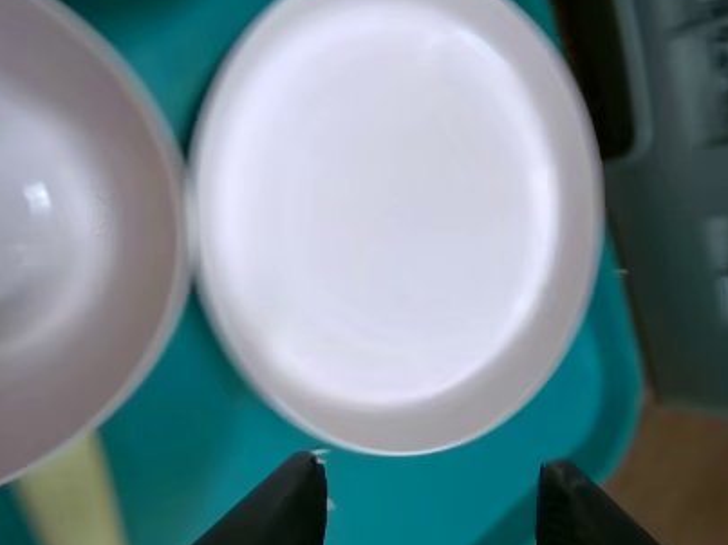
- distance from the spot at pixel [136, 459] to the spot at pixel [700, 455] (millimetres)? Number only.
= 339
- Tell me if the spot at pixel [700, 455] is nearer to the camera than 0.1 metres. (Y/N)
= N
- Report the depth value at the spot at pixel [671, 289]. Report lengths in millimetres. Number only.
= 299
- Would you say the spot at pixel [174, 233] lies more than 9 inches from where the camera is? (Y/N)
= N
